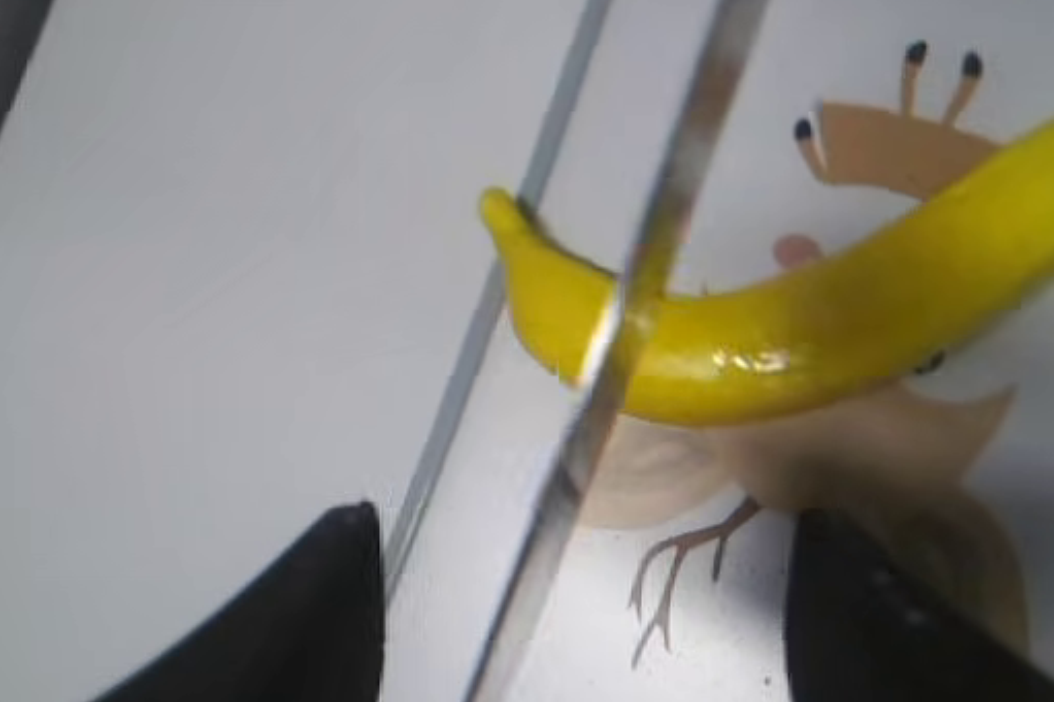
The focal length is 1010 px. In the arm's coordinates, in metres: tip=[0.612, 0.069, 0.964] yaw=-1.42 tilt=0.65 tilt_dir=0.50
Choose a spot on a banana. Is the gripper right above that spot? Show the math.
Banana: at (828, 312)
Where the gripper would land: (730, 578)
Error right in the image ≈ 0.030 m
Error up in the image ≈ 0.065 m
Image right, in the arm's axes = (cos(yaw), sin(yaw)) = (cos(-1.42), sin(-1.42)) = (0.150, -0.989)
Image up, in the arm's axes = (-sin(yaw), cos(yaw)) = (0.989, 0.150)
Move = error right × image right + error up × image up = 0.030 × (0.150, -0.989) + 0.065 × (0.989, 0.150) = (0.069, -0.020) m
New position = tip + move = (0.612, 0.069) + (0.069, -0.020) = (0.681, 0.049) m
Distance to move = √(0.069² + (-0.020)²) = 0.072 m
Lined up (within 0.02 m)? 0.072 ≥ 0.02, so no
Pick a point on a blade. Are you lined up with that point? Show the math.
Blade: at (694, 157)
Where the gripper would land: (730, 578)
Error right in the image ≈ -0.007 m
Error up in the image ≈ 0.123 m
Image right, in the arm's axes = (cos(yaw), sin(yaw)) = (cos(-1.42), sin(-1.42)) = (0.150, -0.989)
Image up, in the arm's axes = (-sin(yaw), cos(yaw)) = (0.989, 0.150)
Move = error right × image right + error up × image up = -0.007 × (0.150, -0.989) + 0.123 × (0.989, 0.150) = (0.121, 0.025) m
New position = tip + move = (0.612, 0.069) + (0.121, 0.025) = (0.733, 0.094) m
Distance to move = √(0.121² + 0.025²) = 0.124 m
Lined up (within 0.02 m)? 0.124 ≥ 0.02, so no
